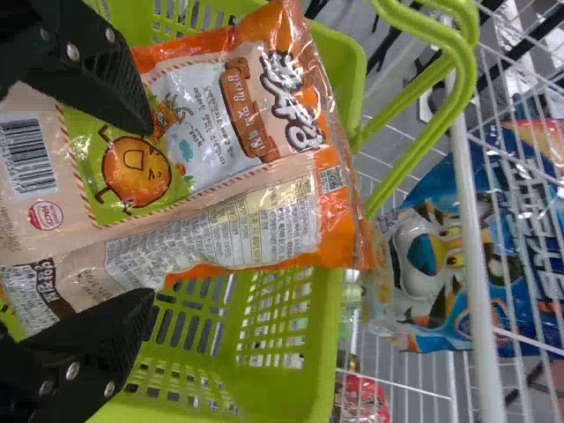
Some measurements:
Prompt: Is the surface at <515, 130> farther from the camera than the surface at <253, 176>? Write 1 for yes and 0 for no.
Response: 1

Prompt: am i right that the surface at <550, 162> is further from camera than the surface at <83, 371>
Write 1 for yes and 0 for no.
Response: 1

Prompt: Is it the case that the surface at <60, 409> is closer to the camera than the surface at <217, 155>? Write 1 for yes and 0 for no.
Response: 1

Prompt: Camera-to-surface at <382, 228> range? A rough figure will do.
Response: 505 mm

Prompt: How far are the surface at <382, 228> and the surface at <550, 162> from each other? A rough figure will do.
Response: 212 mm

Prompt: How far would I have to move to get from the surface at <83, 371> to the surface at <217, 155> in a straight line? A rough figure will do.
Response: 121 mm

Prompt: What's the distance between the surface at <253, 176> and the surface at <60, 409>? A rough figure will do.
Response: 130 mm

